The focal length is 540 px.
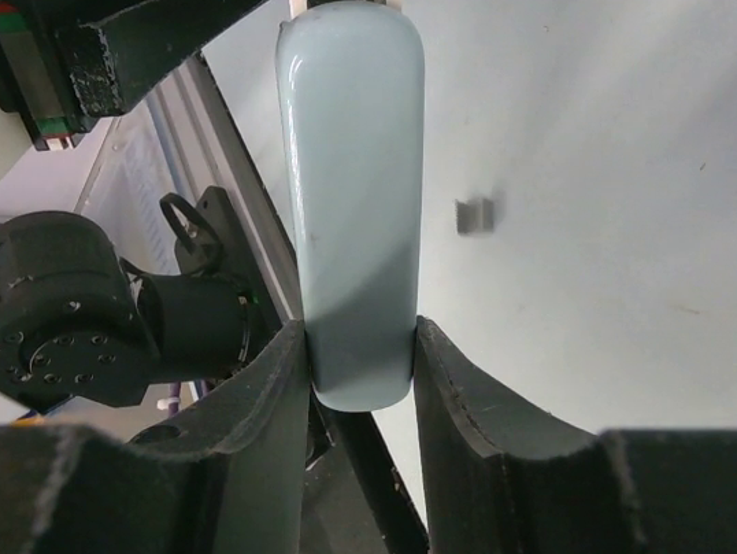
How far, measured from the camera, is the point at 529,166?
0.687ft

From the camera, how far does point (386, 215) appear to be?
0.11 metres

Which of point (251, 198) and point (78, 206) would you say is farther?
point (78, 206)

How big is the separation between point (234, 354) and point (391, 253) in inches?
8.72

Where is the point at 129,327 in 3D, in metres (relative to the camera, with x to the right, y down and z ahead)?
(-0.115, 0.024, 0.258)

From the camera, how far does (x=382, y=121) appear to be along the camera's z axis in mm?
100

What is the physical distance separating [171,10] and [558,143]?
5.51 inches

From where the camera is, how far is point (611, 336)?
7.23 inches

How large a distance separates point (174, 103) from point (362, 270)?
0.40 meters

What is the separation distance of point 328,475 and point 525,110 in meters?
0.20

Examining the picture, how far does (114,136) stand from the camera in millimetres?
537

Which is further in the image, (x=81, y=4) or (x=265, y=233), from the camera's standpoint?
(x=265, y=233)

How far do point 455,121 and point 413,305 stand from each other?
137 millimetres

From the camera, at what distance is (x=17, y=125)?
0.417 ft

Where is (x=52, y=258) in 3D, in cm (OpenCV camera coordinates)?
(-14.4, -0.8, 24.1)

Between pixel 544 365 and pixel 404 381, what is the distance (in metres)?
0.08

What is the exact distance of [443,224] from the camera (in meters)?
0.24

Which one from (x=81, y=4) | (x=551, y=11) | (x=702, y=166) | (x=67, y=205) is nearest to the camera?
(x=81, y=4)

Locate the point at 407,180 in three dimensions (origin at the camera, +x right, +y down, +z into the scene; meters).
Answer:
(0.008, -0.019, 0.108)

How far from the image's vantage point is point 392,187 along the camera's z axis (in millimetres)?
108

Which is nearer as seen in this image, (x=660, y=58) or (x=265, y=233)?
(x=660, y=58)

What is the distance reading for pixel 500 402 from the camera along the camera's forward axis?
0.09 meters

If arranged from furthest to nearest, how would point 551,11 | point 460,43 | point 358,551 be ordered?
point 358,551 → point 460,43 → point 551,11
